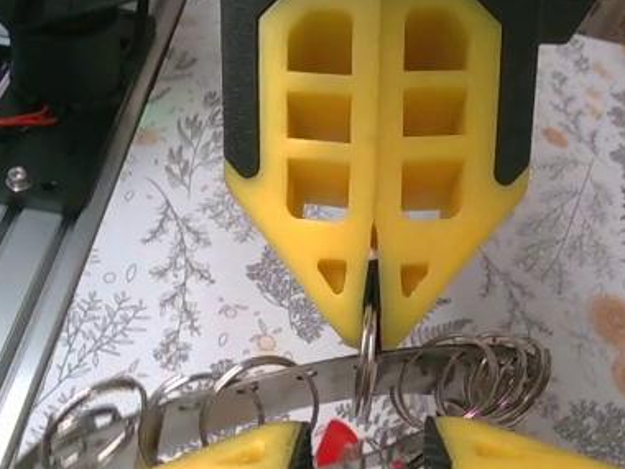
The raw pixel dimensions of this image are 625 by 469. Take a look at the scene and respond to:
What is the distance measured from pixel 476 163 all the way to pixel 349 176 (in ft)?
0.070

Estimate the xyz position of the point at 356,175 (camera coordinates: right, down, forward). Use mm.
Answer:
(7, -10, 105)

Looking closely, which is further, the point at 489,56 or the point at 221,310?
the point at 221,310

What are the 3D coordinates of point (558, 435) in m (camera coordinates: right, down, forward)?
(0.132, 0.108, 0.339)

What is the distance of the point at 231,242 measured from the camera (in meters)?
0.381

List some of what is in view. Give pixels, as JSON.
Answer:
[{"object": "split rings", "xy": [472, 379]}, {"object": "keyring", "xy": [369, 334]}]

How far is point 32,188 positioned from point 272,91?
0.304 meters

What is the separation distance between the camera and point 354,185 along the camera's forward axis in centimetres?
10.5

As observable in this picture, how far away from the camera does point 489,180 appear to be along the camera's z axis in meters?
0.104

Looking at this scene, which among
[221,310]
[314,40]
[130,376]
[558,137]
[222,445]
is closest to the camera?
[222,445]

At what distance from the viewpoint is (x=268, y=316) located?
35.4 cm

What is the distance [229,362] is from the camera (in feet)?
1.092

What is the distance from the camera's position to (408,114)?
10.7 centimetres

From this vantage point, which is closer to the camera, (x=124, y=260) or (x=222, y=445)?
(x=222, y=445)

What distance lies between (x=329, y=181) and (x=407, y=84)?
21 mm

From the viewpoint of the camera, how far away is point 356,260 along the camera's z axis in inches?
4.26

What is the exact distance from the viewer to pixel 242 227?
39.0 cm

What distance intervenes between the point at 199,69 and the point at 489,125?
0.405 m
